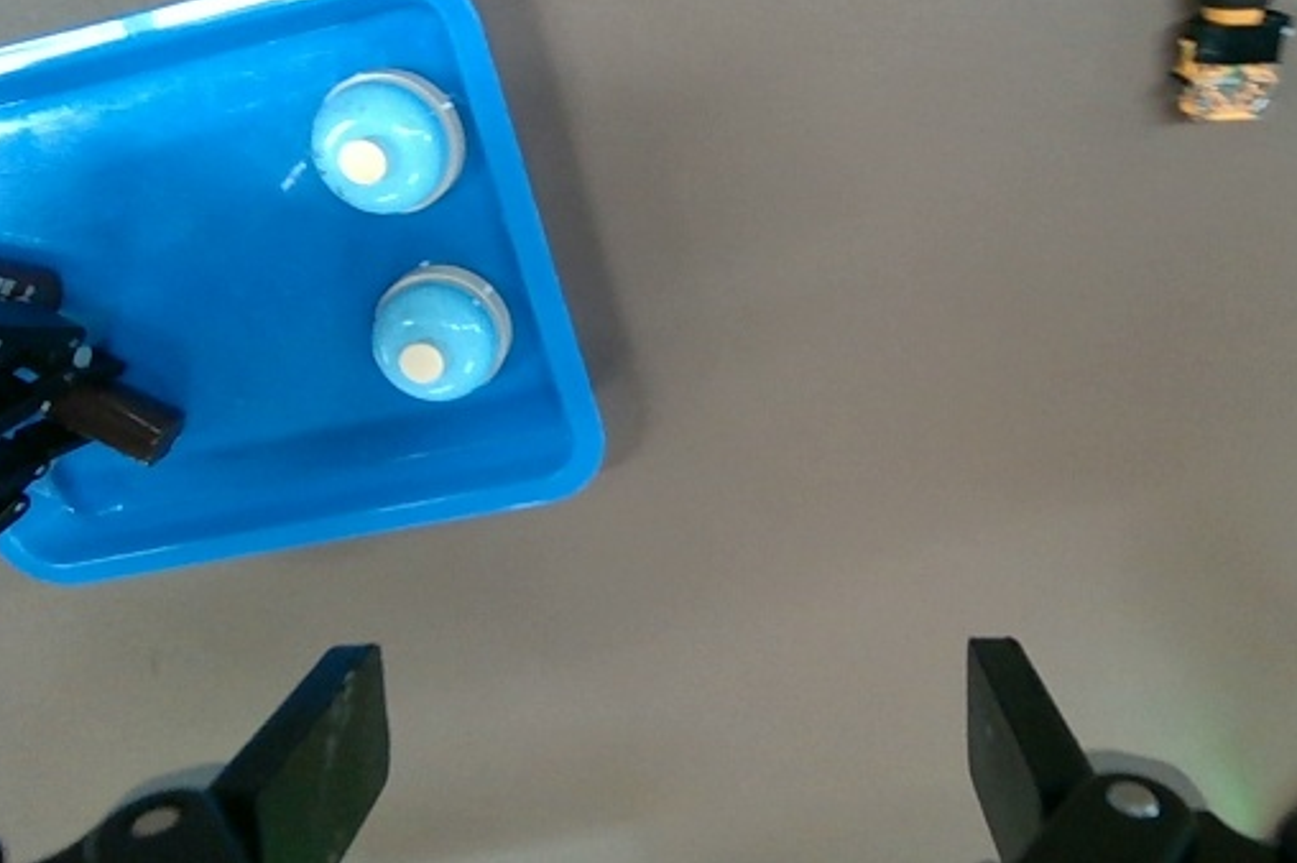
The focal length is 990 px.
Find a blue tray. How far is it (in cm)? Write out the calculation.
Position in the image: (126, 154)
Opposite edges: (177, 6), (310, 541)
Span in pixels = √((310 - 177)² + (541 - 6)²) = 551 px
Physical span ≈ 26.3 cm
Depth = focal length × physical span / span in pixels = 990 × 26.3 / 551 = 47.3 cm
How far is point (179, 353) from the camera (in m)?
0.497
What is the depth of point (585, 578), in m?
0.540
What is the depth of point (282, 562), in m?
0.543
